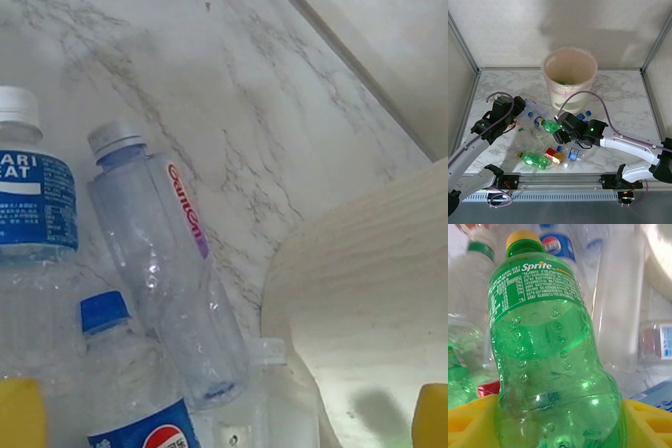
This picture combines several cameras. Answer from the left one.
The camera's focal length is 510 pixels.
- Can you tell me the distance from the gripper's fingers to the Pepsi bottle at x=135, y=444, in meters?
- 0.185 meters
